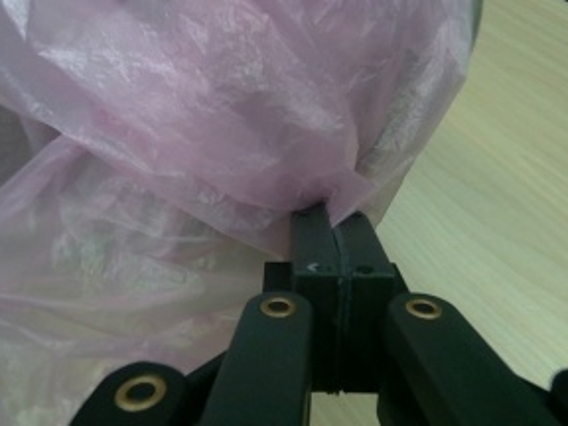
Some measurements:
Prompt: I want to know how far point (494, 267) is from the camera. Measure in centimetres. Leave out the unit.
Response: 28.7

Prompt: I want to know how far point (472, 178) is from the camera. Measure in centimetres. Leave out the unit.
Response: 32.4

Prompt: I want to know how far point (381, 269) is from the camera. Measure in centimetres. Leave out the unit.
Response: 8.1

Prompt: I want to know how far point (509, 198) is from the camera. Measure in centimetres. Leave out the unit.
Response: 31.2

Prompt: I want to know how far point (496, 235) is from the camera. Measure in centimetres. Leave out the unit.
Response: 29.8

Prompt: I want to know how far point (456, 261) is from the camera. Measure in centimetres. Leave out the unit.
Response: 29.2

